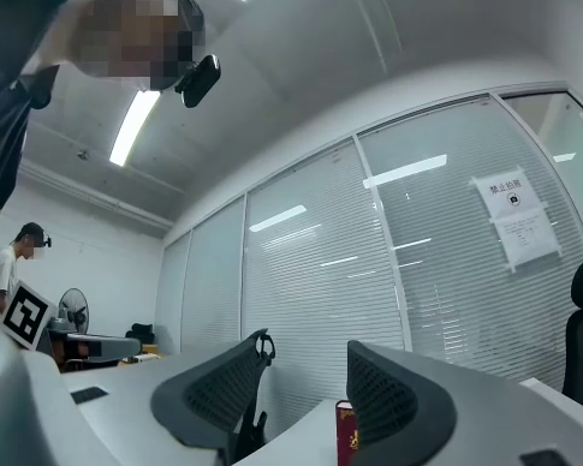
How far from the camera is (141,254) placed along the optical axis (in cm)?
271.4

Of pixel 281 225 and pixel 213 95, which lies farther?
pixel 213 95

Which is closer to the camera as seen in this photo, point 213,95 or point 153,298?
point 213,95

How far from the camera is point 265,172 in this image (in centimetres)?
172.6

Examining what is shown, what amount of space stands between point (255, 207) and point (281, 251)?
22.79 inches

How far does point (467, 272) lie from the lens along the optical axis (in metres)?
0.59

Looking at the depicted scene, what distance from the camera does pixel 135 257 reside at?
2.61m

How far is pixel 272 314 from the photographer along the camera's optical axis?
1109mm

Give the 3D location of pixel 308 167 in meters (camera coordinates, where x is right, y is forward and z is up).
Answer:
(0.129, 1.412, 0.516)

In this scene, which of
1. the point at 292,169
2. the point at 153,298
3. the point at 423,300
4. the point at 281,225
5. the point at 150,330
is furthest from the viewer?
the point at 153,298

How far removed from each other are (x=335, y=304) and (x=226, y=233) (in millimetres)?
1283

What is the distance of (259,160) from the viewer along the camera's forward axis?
6.203ft

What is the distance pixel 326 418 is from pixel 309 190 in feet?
4.36

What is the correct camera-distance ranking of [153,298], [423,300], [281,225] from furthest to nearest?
[153,298] > [281,225] > [423,300]

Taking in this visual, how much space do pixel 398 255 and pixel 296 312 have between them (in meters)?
0.65

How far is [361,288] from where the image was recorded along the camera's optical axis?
33.51 inches

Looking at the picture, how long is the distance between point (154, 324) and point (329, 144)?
134.60 inches

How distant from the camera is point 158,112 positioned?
2.09 metres

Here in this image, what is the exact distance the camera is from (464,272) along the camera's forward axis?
1.955 feet

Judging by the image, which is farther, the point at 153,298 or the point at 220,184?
the point at 153,298

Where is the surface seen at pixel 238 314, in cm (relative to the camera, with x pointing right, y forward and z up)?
(-40.5, 126.7, -60.3)

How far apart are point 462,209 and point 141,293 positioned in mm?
3917

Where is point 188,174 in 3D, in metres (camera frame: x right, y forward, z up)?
(-1.887, 3.109, 1.099)
